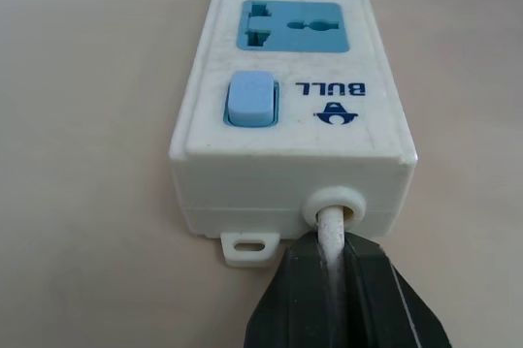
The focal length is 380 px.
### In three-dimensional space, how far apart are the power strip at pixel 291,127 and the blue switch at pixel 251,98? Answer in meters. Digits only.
0.012

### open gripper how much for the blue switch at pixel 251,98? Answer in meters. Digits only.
0.012

